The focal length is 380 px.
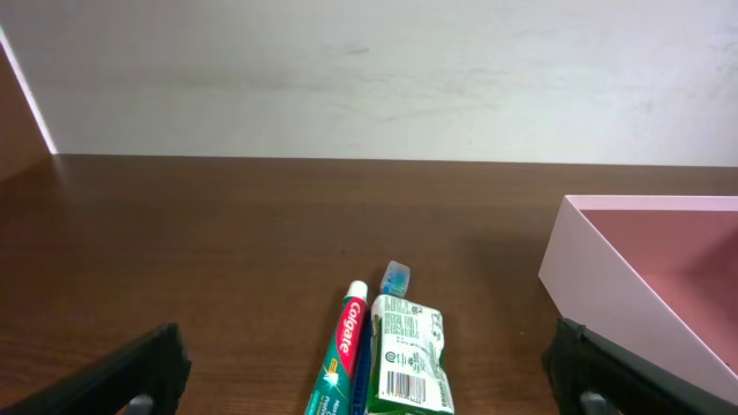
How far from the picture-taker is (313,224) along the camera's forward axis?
1.485ft

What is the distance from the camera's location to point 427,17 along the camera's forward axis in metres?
0.514

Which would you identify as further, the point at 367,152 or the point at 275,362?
the point at 367,152

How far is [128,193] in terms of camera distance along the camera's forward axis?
512 mm

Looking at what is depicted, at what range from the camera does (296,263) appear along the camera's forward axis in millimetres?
388

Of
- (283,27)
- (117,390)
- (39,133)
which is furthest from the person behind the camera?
(39,133)

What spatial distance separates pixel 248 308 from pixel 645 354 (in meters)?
0.299

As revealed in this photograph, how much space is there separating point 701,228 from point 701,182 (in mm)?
310

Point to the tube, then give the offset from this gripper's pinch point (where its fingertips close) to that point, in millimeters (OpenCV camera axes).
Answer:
[340, 353], offset (-20, 70, 173)

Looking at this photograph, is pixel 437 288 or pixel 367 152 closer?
pixel 437 288

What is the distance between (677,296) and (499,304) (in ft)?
0.565

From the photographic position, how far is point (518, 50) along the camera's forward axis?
1.751ft

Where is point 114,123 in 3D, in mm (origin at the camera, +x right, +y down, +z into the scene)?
(-416, -138, 603)

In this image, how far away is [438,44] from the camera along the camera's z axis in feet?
1.745

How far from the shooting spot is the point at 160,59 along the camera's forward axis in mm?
551

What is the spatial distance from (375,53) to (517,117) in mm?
242

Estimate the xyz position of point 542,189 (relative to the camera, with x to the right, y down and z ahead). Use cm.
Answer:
(25.0, -2.8, 54.2)

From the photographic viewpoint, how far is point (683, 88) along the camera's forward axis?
1.825ft
